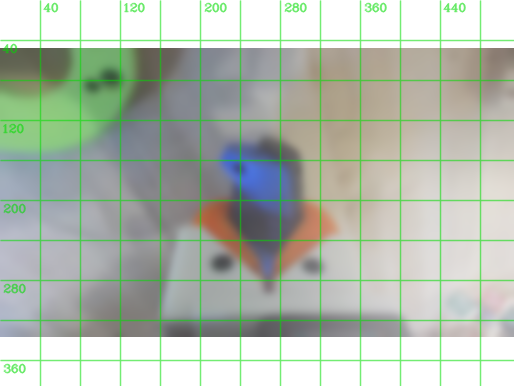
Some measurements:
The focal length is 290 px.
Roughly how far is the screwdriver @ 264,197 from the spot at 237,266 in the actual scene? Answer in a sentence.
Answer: A straight line from the screwdriver @ 264,197 to the spot at 237,266 would be 5 cm long.
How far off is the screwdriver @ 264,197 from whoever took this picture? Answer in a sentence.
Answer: The screwdriver @ 264,197 is at a depth of 16 cm.
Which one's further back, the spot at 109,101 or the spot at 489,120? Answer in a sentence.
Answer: Measured from the camera, the farther of the spot at 109,101 and the spot at 489,120 is the spot at 489,120.
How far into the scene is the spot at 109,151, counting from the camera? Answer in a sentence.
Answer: The depth at the spot at 109,151 is 16 cm.
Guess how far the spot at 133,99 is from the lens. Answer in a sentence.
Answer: In this image, the depth of the spot at 133,99 is roughly 15 cm.
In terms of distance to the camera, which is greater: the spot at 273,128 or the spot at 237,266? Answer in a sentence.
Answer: Measured from the camera, the farther of the spot at 273,128 and the spot at 237,266 is the spot at 273,128.
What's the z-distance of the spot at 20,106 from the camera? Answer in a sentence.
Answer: The spot at 20,106 has a depth from the camera of 12 cm.
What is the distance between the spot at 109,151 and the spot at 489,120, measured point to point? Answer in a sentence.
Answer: The spot at 489,120 lies at a distance from the spot at 109,151 of about 35 cm.
